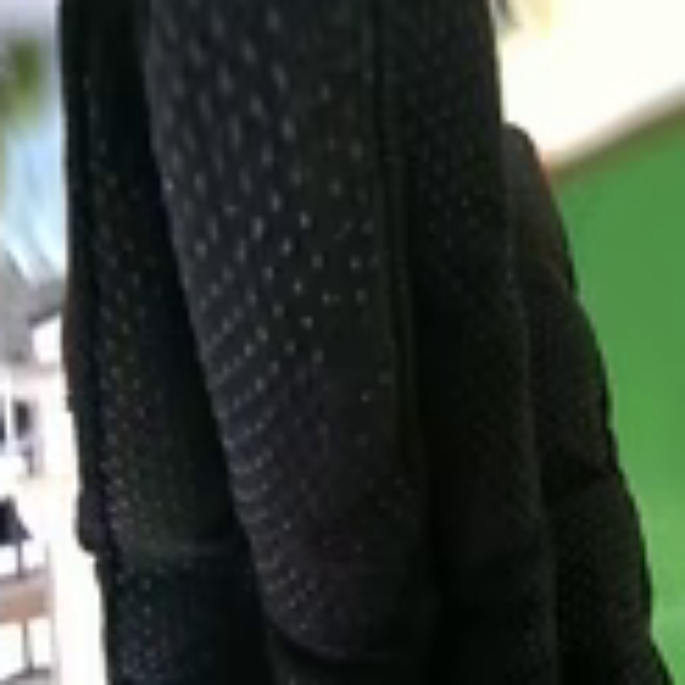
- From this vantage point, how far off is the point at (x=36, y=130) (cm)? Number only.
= 19.4
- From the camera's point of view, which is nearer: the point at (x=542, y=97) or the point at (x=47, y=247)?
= point at (x=47, y=247)
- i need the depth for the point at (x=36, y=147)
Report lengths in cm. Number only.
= 19.4
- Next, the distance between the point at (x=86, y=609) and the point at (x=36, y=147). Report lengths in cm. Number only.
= 361.6
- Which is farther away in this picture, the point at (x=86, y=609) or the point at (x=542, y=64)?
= point at (x=86, y=609)
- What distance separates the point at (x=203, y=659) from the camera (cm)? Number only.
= 7.8
